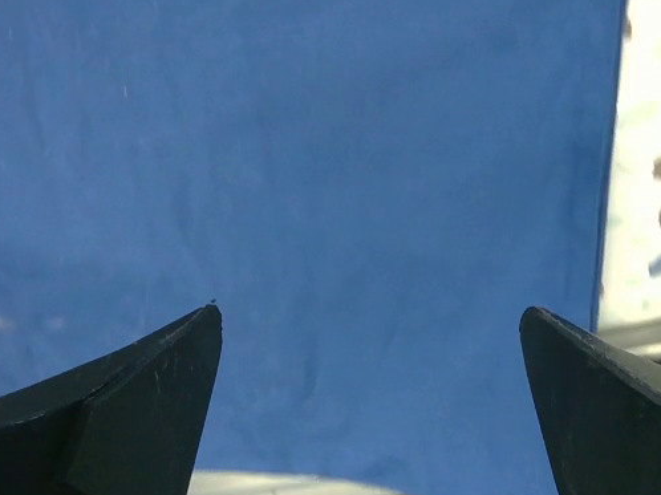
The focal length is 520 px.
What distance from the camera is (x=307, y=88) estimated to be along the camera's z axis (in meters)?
0.27

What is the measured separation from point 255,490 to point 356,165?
0.28 m

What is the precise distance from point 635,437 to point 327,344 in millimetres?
261

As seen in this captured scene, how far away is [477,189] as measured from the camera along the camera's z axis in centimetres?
27.8

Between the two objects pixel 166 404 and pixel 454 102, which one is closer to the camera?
pixel 166 404

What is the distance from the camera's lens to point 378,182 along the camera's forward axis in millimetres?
284

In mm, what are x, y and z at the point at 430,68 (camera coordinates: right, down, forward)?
(50, -89, 256)

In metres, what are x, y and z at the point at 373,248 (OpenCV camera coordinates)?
(0.025, 0.001, 0.302)

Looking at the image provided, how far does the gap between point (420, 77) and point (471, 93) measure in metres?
0.03

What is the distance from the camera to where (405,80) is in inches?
10.25

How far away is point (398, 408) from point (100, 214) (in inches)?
8.77

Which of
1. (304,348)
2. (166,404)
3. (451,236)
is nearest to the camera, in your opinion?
(166,404)

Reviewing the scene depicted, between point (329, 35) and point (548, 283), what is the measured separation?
17.9cm

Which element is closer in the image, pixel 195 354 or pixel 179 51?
pixel 195 354

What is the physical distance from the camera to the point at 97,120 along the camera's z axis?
291 mm

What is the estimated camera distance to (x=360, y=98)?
10.51 inches

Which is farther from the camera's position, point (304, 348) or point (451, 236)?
point (304, 348)

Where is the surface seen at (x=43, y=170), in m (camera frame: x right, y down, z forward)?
(-0.163, -0.044, 0.310)

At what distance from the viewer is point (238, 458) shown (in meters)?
0.40

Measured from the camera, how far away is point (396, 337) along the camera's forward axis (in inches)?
12.75

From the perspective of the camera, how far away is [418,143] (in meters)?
0.27

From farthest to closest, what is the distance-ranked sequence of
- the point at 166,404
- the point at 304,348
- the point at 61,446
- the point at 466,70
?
the point at 304,348, the point at 466,70, the point at 166,404, the point at 61,446
